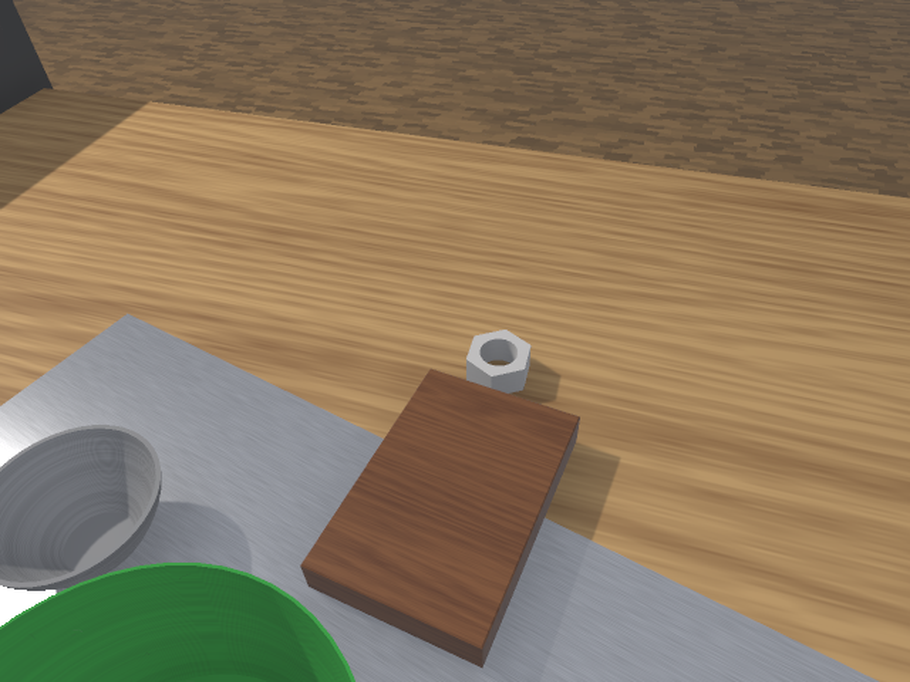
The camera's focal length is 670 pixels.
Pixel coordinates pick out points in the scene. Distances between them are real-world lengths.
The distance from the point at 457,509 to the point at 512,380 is 108 mm.
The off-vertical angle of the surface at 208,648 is 11°.
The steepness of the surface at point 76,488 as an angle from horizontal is 55°.
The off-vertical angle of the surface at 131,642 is 11°.
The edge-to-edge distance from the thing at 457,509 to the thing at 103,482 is 79 mm.
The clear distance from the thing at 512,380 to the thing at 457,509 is 12 mm.
